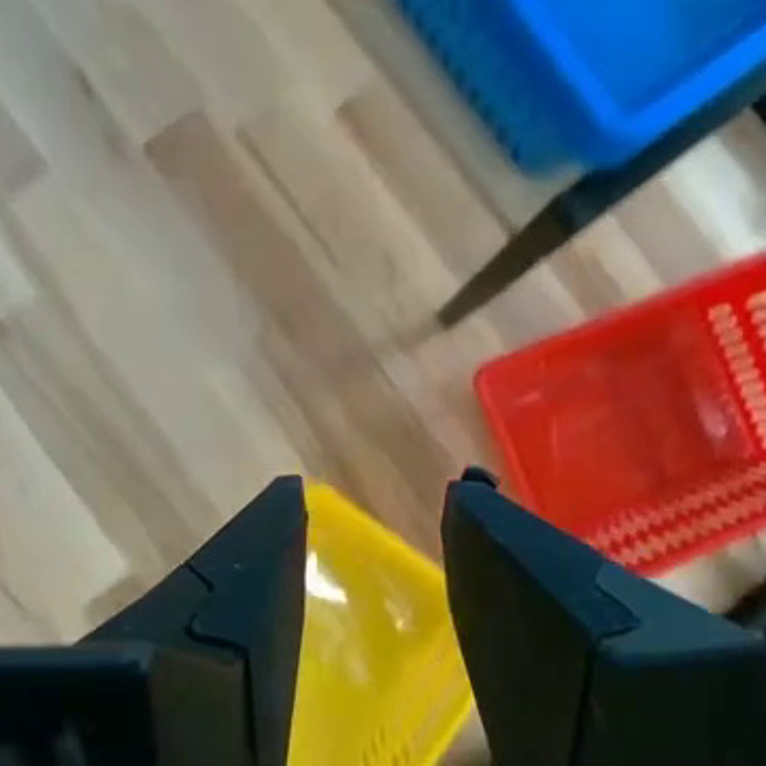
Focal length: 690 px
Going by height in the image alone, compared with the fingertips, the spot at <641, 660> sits lower.
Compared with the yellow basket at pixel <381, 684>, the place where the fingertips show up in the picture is higher.
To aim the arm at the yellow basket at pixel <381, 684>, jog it 2 centimeters right and 21 centimeters down.
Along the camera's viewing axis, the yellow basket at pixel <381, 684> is 35 centimeters out.
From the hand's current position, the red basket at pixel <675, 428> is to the right.
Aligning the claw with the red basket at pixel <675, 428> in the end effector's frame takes 18 centimeters right and 9 centimeters down.
